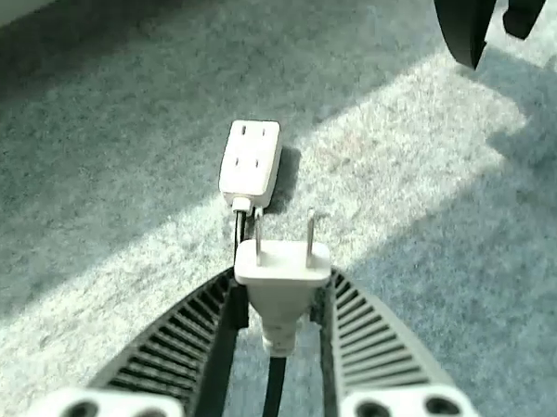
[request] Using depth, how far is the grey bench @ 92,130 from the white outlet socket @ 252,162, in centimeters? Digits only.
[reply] 13.1
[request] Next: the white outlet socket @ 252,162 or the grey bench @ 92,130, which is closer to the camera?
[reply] white outlet socket
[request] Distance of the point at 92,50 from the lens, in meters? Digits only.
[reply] 0.343
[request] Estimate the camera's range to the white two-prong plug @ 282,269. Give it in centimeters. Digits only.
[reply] 11.6
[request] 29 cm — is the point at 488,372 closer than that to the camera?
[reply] yes
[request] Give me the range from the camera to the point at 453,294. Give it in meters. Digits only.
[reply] 0.213
